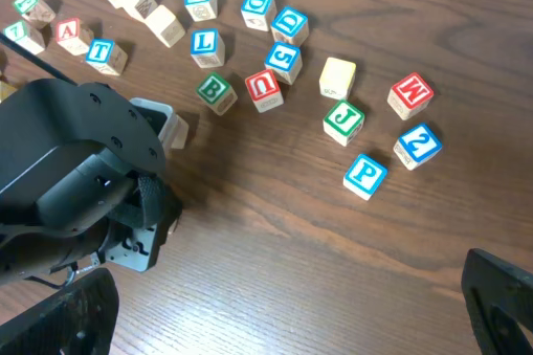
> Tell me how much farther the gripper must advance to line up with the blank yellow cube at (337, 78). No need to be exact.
11 inches.
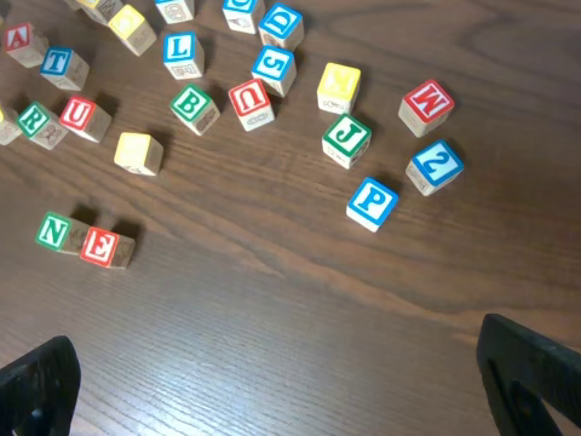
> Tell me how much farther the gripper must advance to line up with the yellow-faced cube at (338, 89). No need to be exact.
11 inches.
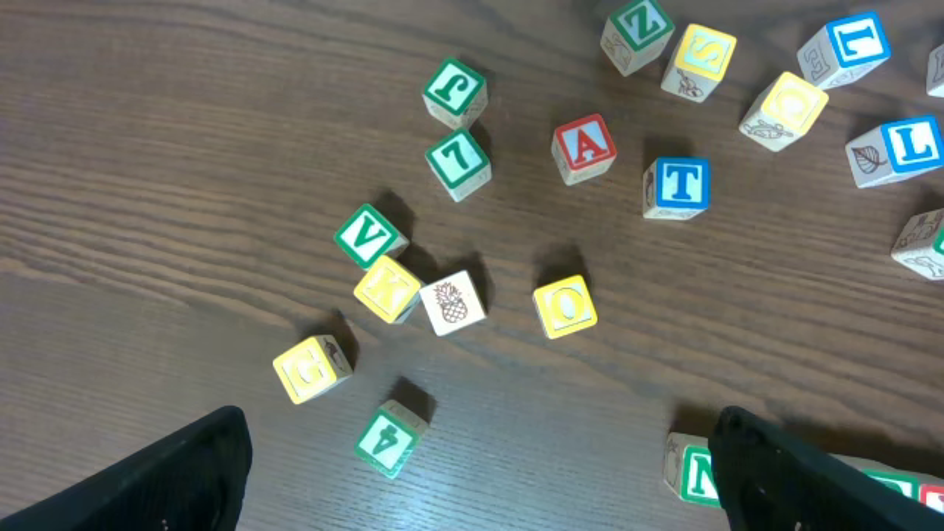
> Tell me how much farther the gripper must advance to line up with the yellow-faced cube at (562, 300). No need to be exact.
7 inches.
